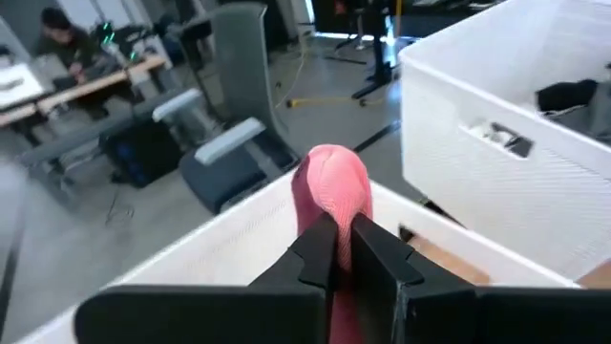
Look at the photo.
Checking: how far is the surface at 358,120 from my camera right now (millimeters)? 2651 mm.
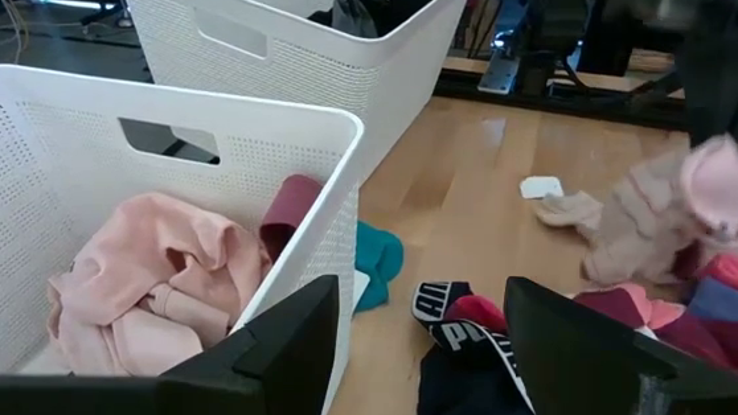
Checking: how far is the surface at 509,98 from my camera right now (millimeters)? 689 mm.
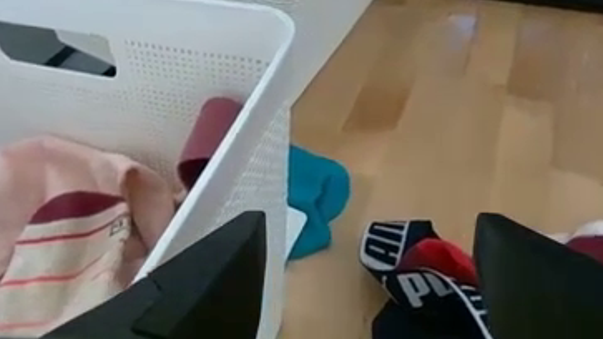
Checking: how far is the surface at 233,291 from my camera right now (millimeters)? 80 mm.
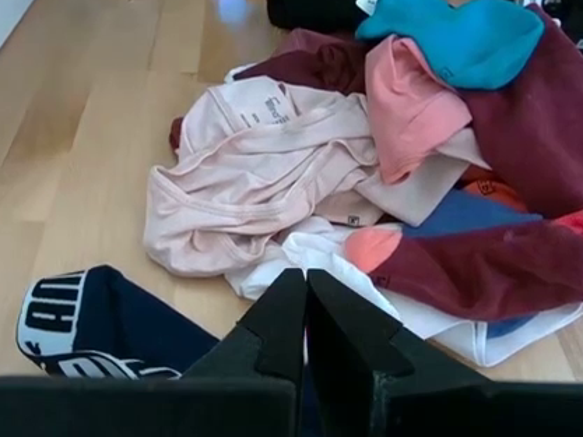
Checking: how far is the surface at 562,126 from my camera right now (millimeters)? 284 mm.
